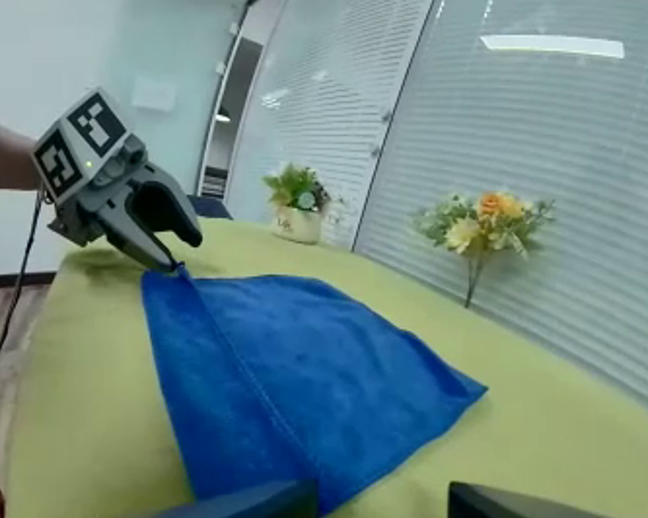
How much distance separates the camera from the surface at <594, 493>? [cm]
10.2 centimetres
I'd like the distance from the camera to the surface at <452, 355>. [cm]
28.4 centimetres
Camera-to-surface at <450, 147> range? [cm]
62.2 centimetres
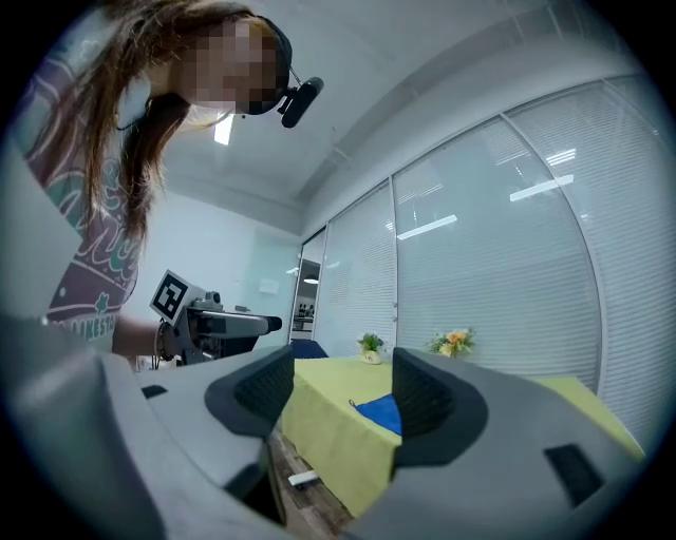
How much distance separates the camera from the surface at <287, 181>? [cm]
266.0 centimetres
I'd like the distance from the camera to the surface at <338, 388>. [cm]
49.0 centimetres
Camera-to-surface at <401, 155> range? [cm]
127.8 centimetres
